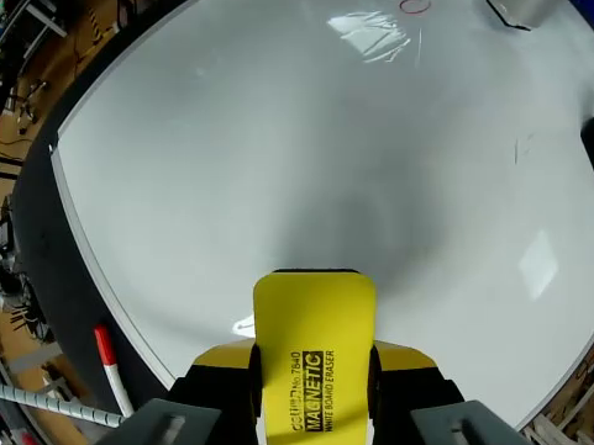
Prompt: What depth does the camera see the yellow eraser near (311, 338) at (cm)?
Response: approximately 9 centimeters

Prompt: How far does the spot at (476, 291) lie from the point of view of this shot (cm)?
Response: approximately 15 centimeters

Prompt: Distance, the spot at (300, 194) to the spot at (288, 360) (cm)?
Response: approximately 10 centimeters

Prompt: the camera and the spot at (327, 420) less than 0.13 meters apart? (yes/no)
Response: yes

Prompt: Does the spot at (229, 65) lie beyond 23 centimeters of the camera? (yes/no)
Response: no

